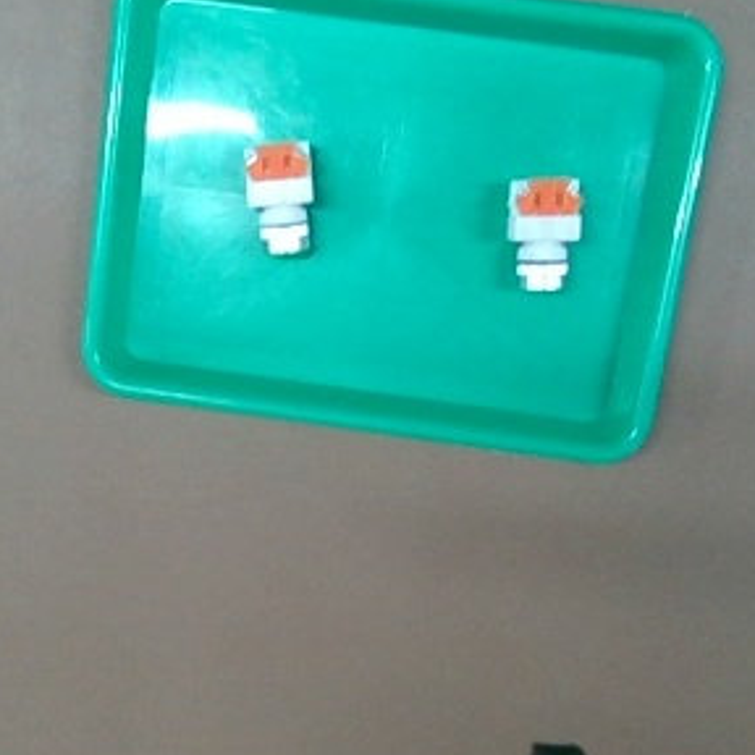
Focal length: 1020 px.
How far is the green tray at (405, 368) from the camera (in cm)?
58.2
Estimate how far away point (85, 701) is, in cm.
67.1
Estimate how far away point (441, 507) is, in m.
0.633
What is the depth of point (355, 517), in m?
0.637
